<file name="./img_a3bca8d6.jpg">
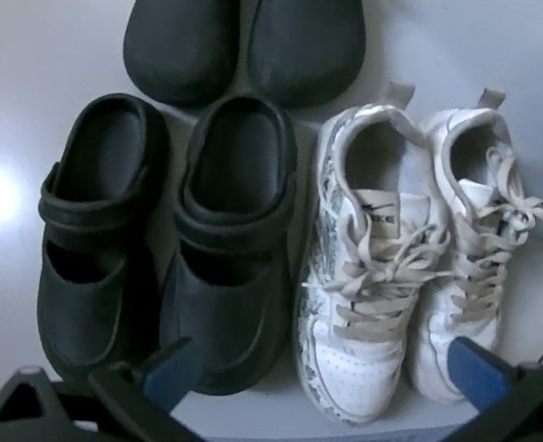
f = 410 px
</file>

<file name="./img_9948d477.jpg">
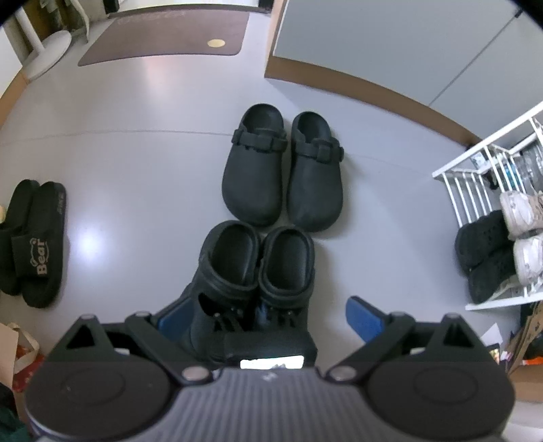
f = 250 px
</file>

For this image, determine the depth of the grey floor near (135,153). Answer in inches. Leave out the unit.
18
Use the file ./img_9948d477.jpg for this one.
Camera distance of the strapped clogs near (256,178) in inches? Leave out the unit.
17
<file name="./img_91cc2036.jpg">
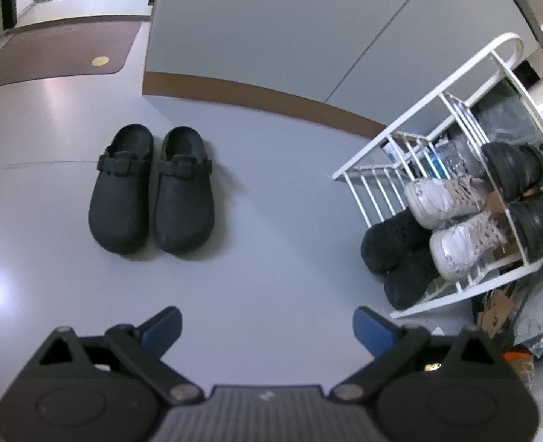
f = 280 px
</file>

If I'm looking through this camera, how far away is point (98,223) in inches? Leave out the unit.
16
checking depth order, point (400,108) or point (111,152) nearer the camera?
point (111,152)
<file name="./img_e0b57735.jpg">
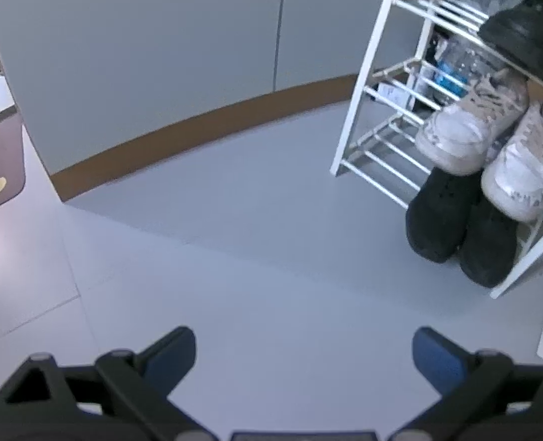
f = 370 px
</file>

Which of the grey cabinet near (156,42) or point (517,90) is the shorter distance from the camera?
point (517,90)
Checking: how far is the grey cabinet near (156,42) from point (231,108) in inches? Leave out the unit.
9
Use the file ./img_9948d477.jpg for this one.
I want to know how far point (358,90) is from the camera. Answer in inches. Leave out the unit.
23
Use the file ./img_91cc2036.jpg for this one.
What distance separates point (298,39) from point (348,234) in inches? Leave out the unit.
19
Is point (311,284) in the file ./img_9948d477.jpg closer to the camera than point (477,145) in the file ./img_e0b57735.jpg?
yes
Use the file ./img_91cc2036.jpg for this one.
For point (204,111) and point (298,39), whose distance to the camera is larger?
point (204,111)
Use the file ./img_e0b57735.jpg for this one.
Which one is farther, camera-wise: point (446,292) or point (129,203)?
point (129,203)
